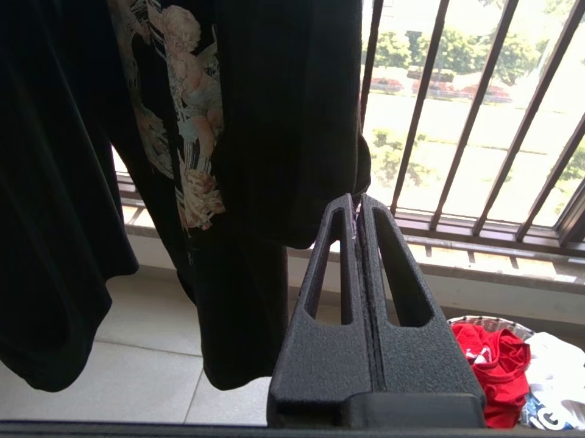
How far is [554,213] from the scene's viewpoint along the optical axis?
109.3 centimetres

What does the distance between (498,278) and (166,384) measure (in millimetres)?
990

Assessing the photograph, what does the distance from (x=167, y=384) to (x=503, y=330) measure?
899 millimetres

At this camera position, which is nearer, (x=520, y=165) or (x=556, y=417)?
(x=556, y=417)

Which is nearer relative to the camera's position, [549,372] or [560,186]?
[549,372]

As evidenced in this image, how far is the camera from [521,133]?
88.9 cm

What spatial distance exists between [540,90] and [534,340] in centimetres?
55.0

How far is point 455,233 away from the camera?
3.630 ft

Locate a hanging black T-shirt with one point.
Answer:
(272,121)

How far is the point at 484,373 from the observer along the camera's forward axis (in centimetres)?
71.1

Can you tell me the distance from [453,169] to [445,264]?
282 mm

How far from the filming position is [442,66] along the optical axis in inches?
32.85

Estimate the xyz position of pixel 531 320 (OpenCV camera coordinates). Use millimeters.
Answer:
(764, 327, 1206)

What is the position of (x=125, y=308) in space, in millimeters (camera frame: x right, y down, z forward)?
(-536, 287, 1296)

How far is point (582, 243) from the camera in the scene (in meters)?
1.09

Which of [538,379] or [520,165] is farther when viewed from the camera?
[520,165]

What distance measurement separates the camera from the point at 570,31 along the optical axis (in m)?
0.73

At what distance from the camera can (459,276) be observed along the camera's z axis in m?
1.11
